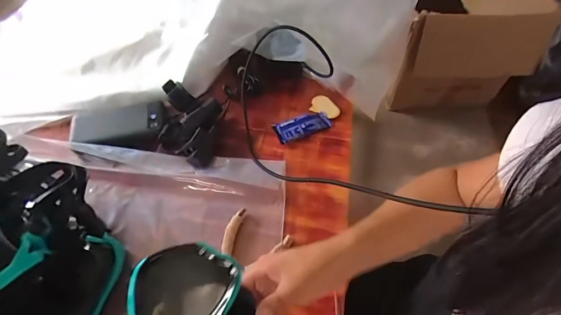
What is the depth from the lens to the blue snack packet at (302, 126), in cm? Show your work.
Edges: (277, 136), (329, 118)
True span parallel to the image plane: about 9.5 cm
Span in pixels = sqrt((329 - 277)^2 + (136 - 118)^2) = 55 px
Focal length: about 340 px
Distance = focal length * true span / span in pixels = 340 * 9.5 / 55 = 58.7 cm
